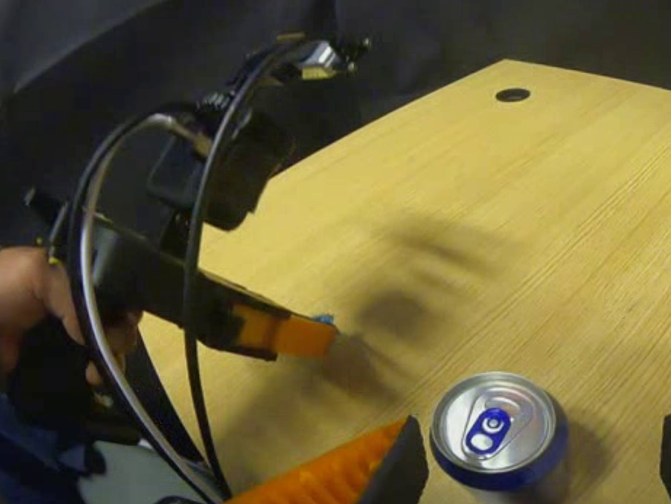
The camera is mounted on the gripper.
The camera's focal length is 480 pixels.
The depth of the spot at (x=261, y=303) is 26.6 centimetres.
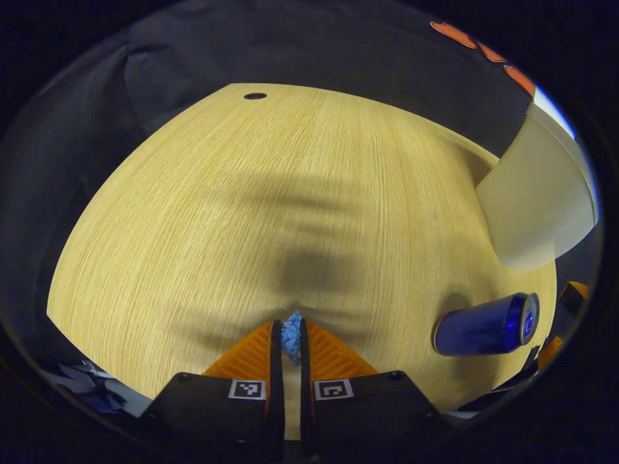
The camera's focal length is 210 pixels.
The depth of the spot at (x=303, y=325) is 12.7 centimetres.
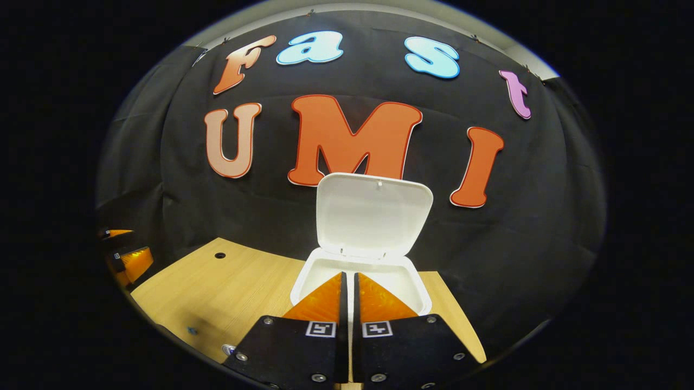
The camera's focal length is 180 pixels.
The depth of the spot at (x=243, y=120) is 42.4 centimetres.
